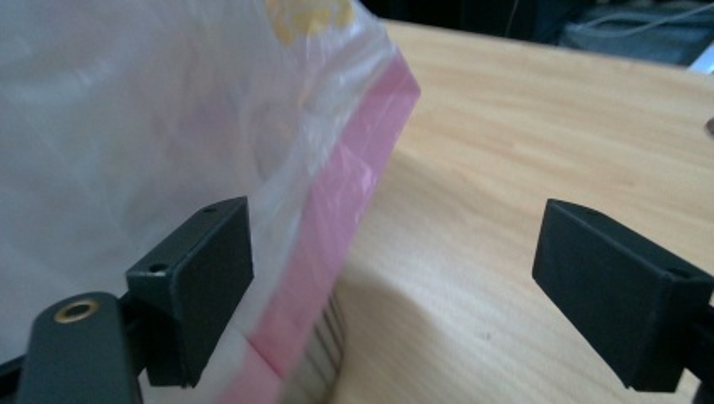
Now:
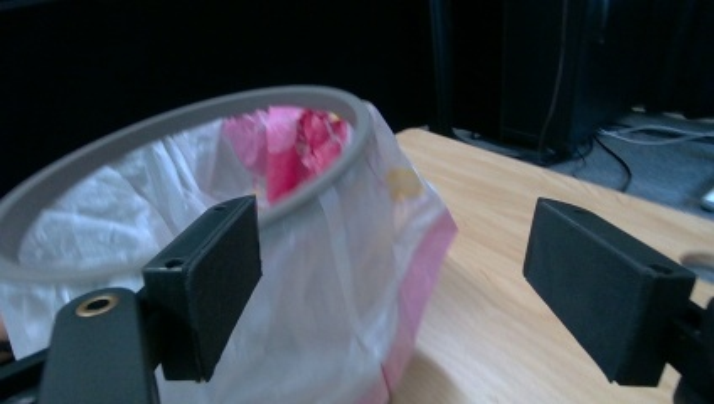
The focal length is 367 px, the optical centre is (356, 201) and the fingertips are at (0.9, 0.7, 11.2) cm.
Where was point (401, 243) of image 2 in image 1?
[317, 110]
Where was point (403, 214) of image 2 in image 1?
[319, 58]
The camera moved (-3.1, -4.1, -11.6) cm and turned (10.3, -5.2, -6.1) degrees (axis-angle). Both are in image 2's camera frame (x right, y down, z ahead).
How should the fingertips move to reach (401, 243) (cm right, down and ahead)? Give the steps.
Match in image 1: (317, 110)
Lens distortion: small
Corrected for the turn = (317, 110) rotated by (-10.3, 5.2, 6.1) degrees = (357, 176)
Parallax in y = 176 - 243 = -67 px
Pixels from centre = 176 - 201 = -25 px
Depth = (focal length · move down - pixels from centre · move ahead) / parallax = (367 · (-4.1) - (-25) · (-11.6)) / (-67) = (-1504.7 - 290) / (-67) = -1794.7 / (-67) = 26.8 cm
Right of the camera = (x - centre x) · depth / focal length = (401 - 356) · 26.8 / 367 = 3.3 cm
Down from the camera = (y - centre y) · depth / focal length = (243 - 201) · 26.8 / 367 = 3.1 cm
Offset = (right, down, depth) - fingertips = (3.3, 3.1, 26.8) - (0.9, 0.7, 11.2) = (2.4, 2.4, 15.6) cm
If I closed now, would that point be between the fingertips? no
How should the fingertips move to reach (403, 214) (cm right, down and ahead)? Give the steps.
Match in image 1: (319, 58)
Lens distortion: small
Corrected for the turn = (319, 58) rotated by (-10.3, 5.2, 6.1) degrees = (365, 129)
Parallax in y = 129 - 214 = -85 px
Pixels from centre = 129 - 201 = -72 px
Depth = (focal length · move down - pixels from centre · move ahead) / parallax = (367 · (-4.1) - (-72) · (-11.6)) / (-85) = (-1504.7 - 835.2) / (-85) = -2339.9 / (-85) = 27.5 cm
Right of the camera = (x - centre x) · depth / focal length = (403 - 356) · 27.5 / 367 = 3.5 cm
Down from the camera = (y - centre y) · depth / focal length = (214 - 201) · 27.5 / 367 = 1.0 cm
Offset = (right, down, depth) - fingertips = (3.5, 1.0, 27.5) - (0.9, 0.7, 11.2) = (2.6, 0.3, 16.3) cm
If I closed now, would that point be between the fingertips? no
